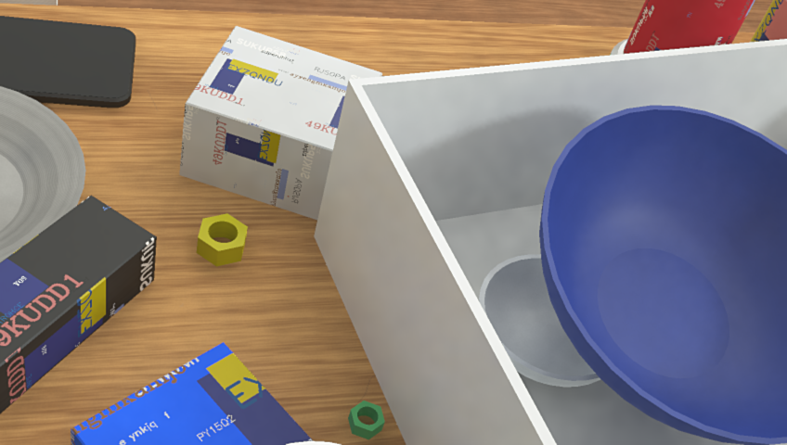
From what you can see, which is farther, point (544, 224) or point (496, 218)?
point (496, 218)

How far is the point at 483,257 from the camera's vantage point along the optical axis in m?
0.63

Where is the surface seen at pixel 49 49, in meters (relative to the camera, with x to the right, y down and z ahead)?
(-0.222, -0.112, 0.670)

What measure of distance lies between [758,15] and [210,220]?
2.07m

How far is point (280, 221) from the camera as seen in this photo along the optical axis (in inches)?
24.37

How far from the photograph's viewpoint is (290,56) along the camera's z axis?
63.5cm

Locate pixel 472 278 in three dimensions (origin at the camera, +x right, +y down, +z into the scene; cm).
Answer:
(4.7, 3.3, 61.5)

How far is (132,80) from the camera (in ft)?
2.19

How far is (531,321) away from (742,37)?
40.8cm

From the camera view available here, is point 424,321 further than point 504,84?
No

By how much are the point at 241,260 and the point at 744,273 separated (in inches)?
11.43

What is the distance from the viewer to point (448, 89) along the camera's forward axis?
558 mm

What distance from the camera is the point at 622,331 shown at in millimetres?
565

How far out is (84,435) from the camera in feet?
1.53

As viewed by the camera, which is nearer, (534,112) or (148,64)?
(534,112)

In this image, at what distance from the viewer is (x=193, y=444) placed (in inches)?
18.72

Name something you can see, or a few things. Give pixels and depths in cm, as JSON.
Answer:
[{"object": "nut", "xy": [367, 412], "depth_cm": 53.4}, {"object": "box", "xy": [266, 120], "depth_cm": 59.0}]

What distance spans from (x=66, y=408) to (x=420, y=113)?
23.7 cm
